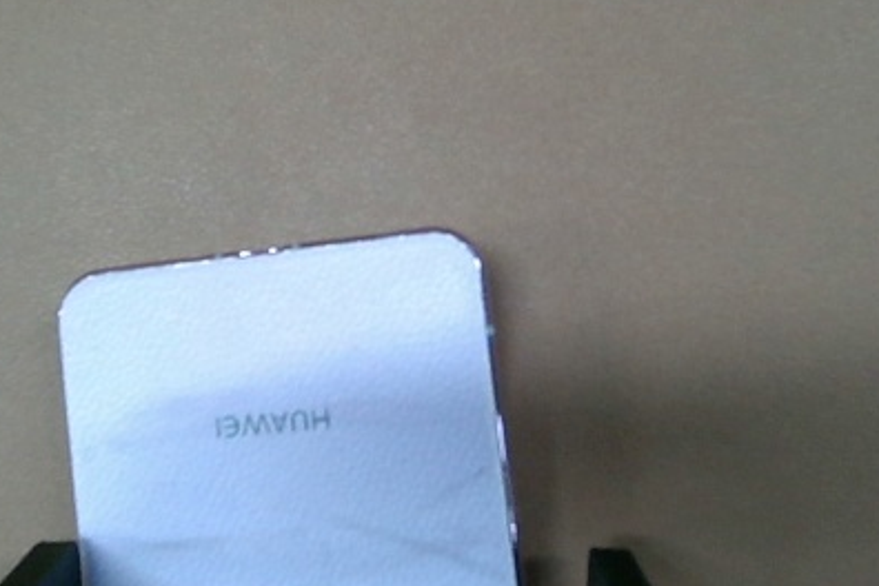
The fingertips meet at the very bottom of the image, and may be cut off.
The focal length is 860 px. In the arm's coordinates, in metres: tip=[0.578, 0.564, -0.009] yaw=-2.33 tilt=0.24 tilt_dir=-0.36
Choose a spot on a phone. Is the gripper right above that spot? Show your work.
Phone: at (287, 498)
Spot straight below the gripper: (342, 569)
Error right in the picture ≈ -0.005 m
Error up in the picture ≈ 0.017 m
Picture right, in the arm's axes = (cos(yaw), sin(yaw)) = (cos(-2.33), sin(-2.33)) = (-0.688, -0.725)
Picture up, in the arm's axes = (-sin(yaw), cos(yaw)) = (0.725, -0.688)
Move = error right × picture right + error up × picture up = -0.005 × (-0.688, -0.725) + 0.017 × (0.725, -0.688) = (0.016, -0.008) m
Target = tip + move = (0.578, 0.564) + (0.016, -0.008) = (0.594, 0.556) m
Distance to move = √(0.016² + (-0.008)²) = 0.018 m
Lined up (within 0.02 m)? 0.018 < 0.02, so yes
